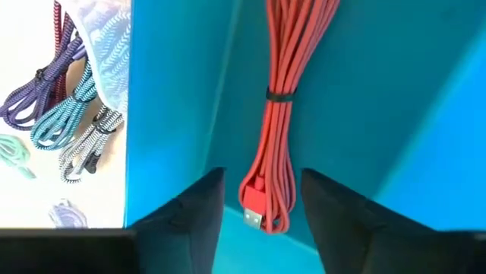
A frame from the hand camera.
Before grasping, in my camera's picture, do I need to go up or down to point straight at the blue bin at (425, 90)?
(a) up
(b) down
Answer: a
Question for the scene: gripper goes 3 centimeters ahead in its facing direction — is the blue bin at (425, 90) still beyond it?
(a) No
(b) Yes
Answer: a
Is the blue bin at (425, 90) on the left or right of the gripper as seen in the photo?
(a) left
(b) right
Answer: b
